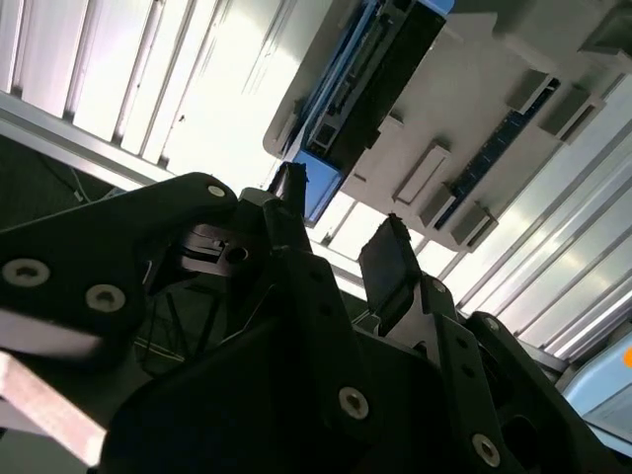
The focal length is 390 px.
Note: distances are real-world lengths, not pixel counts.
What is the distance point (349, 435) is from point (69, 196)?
1429mm

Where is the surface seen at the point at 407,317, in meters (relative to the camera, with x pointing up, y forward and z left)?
(-0.024, 0.113, -0.027)

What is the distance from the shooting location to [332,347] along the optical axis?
7.1 cm

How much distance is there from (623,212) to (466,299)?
0.520 feet

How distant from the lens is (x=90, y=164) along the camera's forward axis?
328 millimetres

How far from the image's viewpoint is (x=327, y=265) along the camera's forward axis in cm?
9.4

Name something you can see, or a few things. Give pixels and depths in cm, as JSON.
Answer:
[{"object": "fixture", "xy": [464, 138], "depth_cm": 30.8}, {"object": "disk", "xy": [380, 64], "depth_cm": 14.8}]

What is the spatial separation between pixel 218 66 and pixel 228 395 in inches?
11.05

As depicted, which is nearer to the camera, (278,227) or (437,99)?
(278,227)

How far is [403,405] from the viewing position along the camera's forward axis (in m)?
0.076

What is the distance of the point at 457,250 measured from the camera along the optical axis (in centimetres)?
36.2

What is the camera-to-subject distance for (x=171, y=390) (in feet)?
0.199

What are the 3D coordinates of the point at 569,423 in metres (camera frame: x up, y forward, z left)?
(-0.042, 0.087, -0.057)

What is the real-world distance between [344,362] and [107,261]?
1.82 inches

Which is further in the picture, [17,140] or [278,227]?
[17,140]

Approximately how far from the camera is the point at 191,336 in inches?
54.25

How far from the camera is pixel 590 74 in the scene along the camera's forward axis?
28.6 centimetres

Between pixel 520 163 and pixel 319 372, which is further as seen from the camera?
pixel 520 163
